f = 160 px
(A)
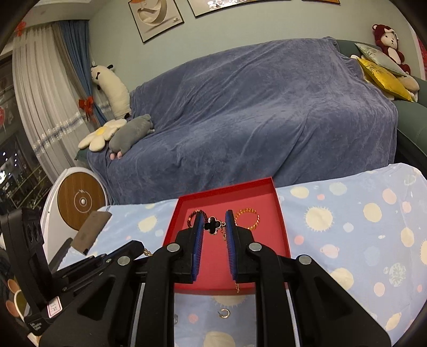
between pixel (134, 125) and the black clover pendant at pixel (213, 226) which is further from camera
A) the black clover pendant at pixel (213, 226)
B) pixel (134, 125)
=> B) pixel (134, 125)
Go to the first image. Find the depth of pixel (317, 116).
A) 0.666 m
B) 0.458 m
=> A) 0.666 m
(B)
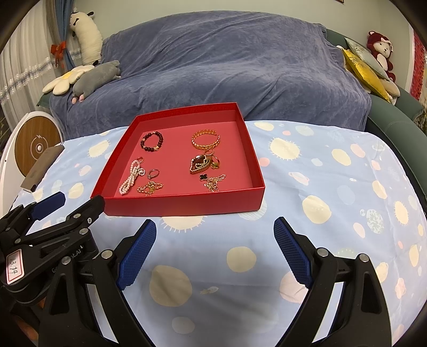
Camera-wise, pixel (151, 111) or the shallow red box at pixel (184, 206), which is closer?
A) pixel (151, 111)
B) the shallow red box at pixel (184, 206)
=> B) the shallow red box at pixel (184, 206)
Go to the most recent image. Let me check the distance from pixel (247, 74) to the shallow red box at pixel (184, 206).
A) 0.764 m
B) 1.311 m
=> A) 0.764 m
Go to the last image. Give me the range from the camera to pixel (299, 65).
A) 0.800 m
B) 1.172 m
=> A) 0.800 m
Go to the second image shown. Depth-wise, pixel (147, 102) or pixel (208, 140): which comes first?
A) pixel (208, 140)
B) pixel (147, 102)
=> A) pixel (208, 140)
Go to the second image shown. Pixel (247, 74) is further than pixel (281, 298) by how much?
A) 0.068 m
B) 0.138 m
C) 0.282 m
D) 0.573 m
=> D) 0.573 m
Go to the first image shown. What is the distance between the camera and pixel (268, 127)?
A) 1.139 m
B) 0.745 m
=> B) 0.745 m
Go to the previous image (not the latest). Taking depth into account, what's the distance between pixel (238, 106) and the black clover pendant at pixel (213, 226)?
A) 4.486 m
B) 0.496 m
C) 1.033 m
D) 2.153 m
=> C) 1.033 m
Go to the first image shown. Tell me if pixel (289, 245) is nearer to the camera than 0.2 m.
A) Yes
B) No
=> B) No
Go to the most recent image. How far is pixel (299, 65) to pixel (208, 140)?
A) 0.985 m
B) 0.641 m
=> A) 0.985 m
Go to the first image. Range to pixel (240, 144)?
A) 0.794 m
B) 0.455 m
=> A) 0.794 m
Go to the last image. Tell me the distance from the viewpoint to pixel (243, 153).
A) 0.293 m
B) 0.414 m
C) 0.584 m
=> A) 0.293 m
